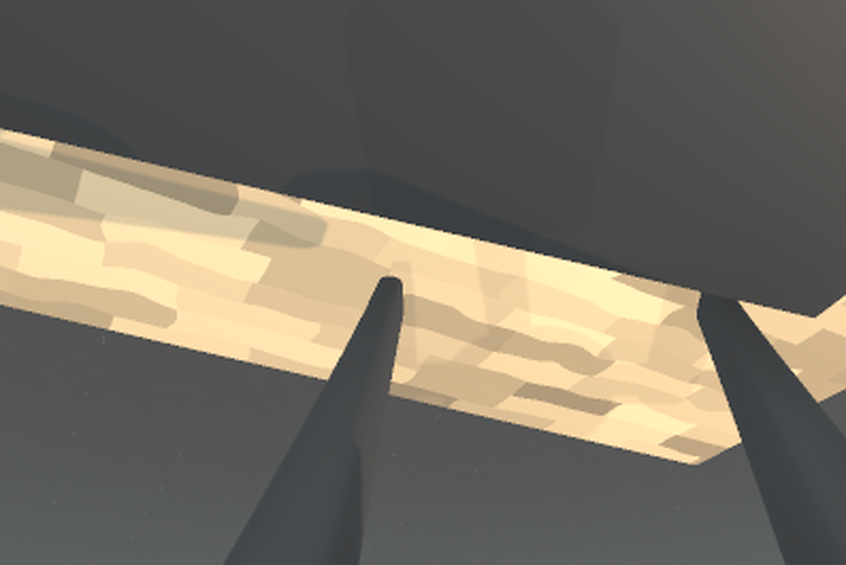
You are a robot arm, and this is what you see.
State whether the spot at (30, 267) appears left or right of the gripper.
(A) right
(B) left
B

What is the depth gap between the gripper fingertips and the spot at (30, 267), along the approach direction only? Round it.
0.02 metres

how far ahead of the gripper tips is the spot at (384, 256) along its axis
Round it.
0.02 metres

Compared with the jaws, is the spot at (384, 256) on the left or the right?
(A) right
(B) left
B

